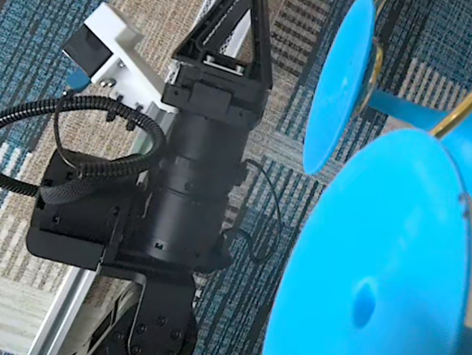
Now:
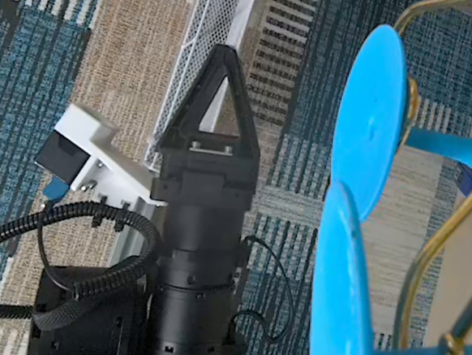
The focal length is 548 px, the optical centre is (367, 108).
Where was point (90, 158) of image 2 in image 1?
[112, 56]
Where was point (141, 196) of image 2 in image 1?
[154, 101]
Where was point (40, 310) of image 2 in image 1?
[47, 185]
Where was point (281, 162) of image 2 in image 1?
[292, 111]
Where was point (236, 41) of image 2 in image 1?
out of view
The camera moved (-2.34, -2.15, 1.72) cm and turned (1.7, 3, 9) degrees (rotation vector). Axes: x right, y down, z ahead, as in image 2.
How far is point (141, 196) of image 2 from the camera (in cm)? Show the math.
In image 1: (154, 101)
Lens distortion: small, but non-square pixels can throw off triangulation
Depth ~ 38.7 cm
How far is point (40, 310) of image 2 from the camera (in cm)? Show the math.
In image 1: (47, 185)
Lens distortion: small, but non-square pixels can throw off triangulation
Depth ~ 34.9 cm
